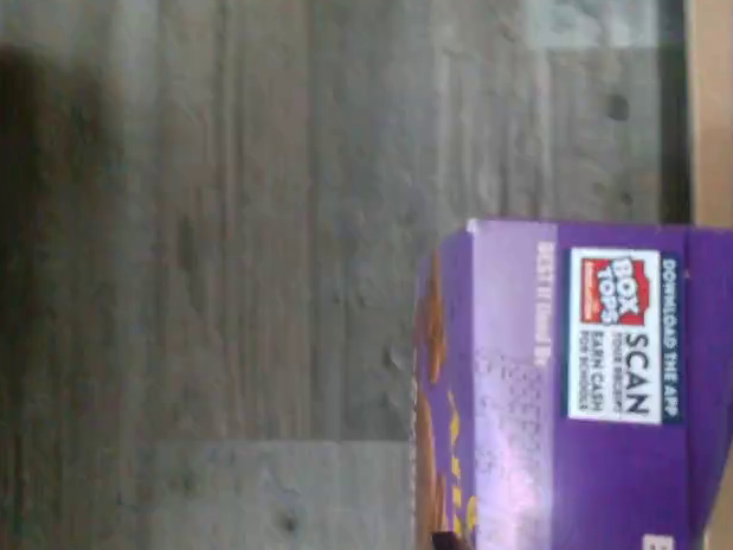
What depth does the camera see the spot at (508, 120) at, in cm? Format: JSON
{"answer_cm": 46.0}

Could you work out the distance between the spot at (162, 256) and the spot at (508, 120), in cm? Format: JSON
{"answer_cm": 24.2}

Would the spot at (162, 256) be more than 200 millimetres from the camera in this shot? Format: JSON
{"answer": true}

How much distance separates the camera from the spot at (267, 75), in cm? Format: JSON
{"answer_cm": 47.6}

